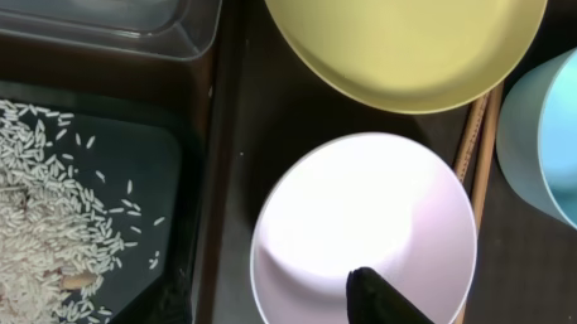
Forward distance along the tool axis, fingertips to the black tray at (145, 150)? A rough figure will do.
Roughly 12 cm ahead of the tips.
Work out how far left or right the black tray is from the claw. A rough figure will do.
About 6 cm to the left.
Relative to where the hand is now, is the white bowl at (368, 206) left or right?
Right, that's it.
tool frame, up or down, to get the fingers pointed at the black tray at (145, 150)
To aim directly at the black tray at (145, 150), the end effector must shift, in its own frame, down.
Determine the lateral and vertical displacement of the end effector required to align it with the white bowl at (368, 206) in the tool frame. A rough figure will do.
Move 6 cm to the right and 7 cm down.
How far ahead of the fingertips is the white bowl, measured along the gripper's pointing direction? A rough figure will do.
About 13 cm.
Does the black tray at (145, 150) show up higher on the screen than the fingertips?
Yes.
